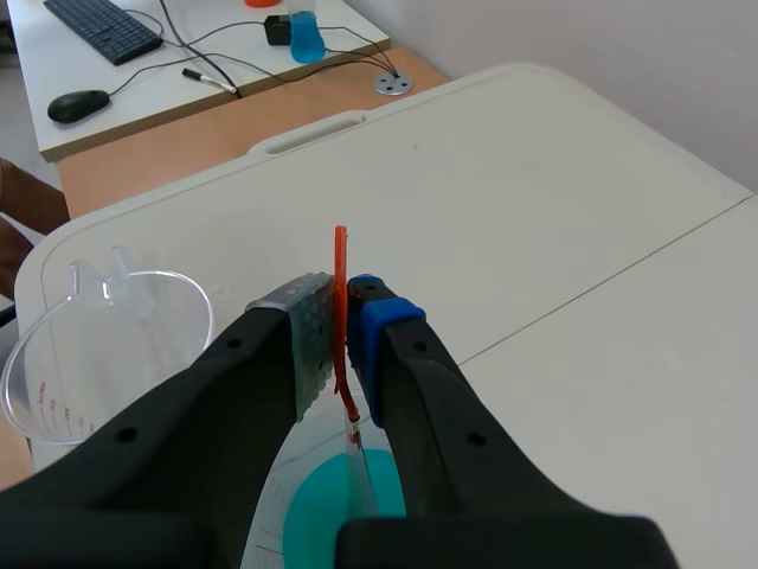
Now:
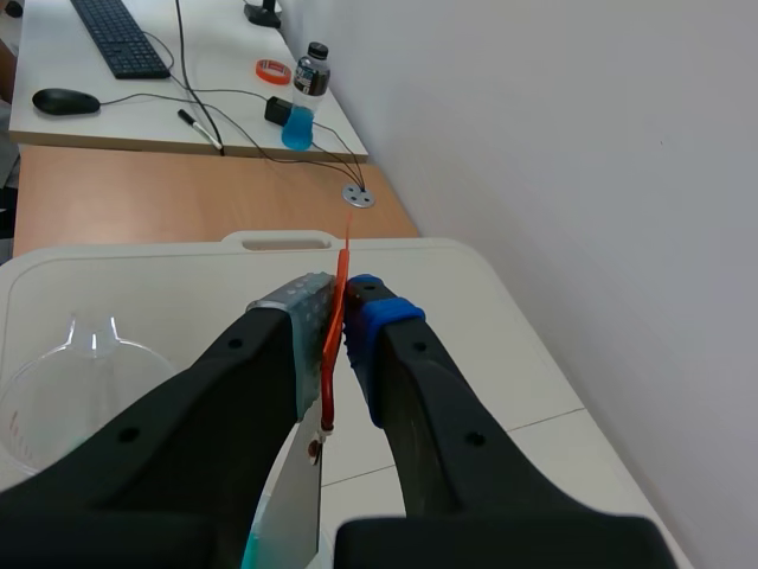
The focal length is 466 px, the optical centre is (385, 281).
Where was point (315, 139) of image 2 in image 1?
[328, 43]
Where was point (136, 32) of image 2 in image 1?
[118, 13]
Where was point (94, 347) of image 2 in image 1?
[106, 296]
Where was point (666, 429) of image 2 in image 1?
out of view
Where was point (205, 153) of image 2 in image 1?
[223, 102]
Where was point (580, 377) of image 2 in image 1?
[730, 175]
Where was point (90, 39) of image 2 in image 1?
[80, 39]
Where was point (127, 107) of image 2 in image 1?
[134, 88]
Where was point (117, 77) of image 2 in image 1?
[116, 63]
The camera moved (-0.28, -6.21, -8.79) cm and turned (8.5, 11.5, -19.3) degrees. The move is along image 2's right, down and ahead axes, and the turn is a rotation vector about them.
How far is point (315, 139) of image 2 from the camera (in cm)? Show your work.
In image 1: (328, 43)
Lens distortion: small
Corrected for the turn = (328, 43) rotated by (-8.5, -11.5, 19.3) degrees = (307, 98)
Disparity in y = 98 − 139 = -41 px
Pixels from centre = 98 − 281 = -183 px
Depth = (focal length × move down − pixels from centre × move ahead) / disparity = (466 × (-6.21) − (-183) × (-8.79)) / (-41) = (-2893.86 − 1608.57) / (-41) = -4502.43 / (-41) = 109.8 cm
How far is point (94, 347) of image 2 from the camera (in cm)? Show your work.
In image 1: (106, 296)
Lens distortion: small
Corrected for the turn = (106, 296) rotated by (-8.5, -11.5, 19.3) degrees = (-38, 246)
Disparity in x = -38 − 94 = -132 px
Pixels from centre = -38 − 385 = -423 px
Depth = (focal length × move right − pixels from centre × move ahead) / disparity = (466 × (-0.28) − (-423) × (-8.79)) / (-132) = (-130.48 − 3718.17) / (-132) = -3848.65 / (-132) = 29.2 cm
